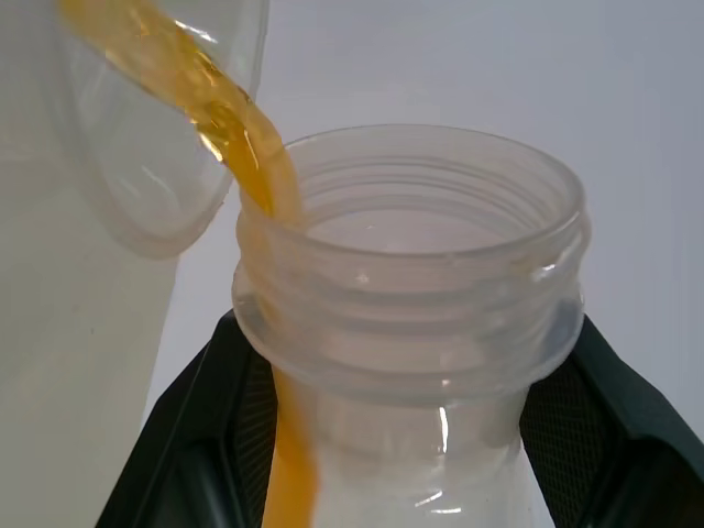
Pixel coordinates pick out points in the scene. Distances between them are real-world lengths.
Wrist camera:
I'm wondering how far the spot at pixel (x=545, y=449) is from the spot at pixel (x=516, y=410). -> Approx. 0.008 meters
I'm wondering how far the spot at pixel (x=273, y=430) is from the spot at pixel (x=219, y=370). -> Approx. 0.018 meters
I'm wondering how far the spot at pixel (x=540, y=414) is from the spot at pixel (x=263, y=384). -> Approx. 0.047 meters
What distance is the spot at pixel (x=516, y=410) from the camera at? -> Approx. 0.076 meters
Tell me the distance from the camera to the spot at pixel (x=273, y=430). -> Approx. 0.077 meters
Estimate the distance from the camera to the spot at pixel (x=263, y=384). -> Approx. 0.070 meters
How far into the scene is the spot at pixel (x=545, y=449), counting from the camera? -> Approx. 0.074 meters
